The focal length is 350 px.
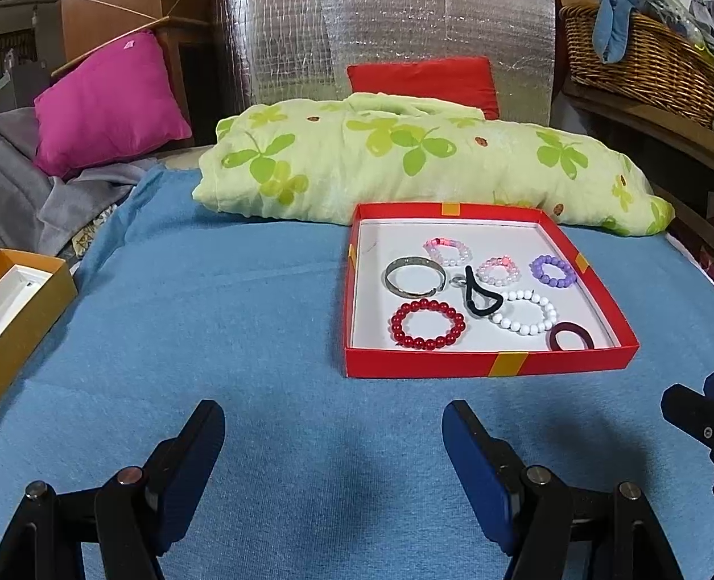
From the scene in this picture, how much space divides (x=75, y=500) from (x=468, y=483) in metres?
0.108

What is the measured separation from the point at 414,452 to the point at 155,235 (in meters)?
0.507

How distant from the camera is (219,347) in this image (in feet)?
0.960

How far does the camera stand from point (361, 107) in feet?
2.419

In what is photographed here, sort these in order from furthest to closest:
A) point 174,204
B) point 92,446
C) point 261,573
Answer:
point 174,204 → point 92,446 → point 261,573

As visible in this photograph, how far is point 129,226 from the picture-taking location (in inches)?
19.81

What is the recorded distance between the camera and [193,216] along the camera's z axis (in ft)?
1.683

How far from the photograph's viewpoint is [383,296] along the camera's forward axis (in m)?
0.337

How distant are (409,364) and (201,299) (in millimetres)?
233

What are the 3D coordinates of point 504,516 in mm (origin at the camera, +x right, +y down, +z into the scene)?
(35, 51, 63)

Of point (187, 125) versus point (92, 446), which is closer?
point (92, 446)

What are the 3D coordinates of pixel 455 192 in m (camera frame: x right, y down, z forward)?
(0.133, -0.132, 0.446)

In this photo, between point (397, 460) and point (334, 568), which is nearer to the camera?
point (334, 568)

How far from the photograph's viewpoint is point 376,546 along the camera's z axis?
162 millimetres

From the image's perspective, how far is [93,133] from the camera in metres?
0.534

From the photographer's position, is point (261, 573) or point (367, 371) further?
point (367, 371)

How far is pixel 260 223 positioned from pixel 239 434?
339 millimetres

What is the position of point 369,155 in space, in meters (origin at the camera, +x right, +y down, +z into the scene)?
(0.019, -0.179, 0.442)

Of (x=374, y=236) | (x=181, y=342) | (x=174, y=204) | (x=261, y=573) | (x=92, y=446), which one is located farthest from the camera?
(x=174, y=204)

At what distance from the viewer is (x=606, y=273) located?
37.3cm

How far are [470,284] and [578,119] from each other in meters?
1.030

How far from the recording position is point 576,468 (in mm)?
185

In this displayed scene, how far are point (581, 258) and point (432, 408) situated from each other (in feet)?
0.854
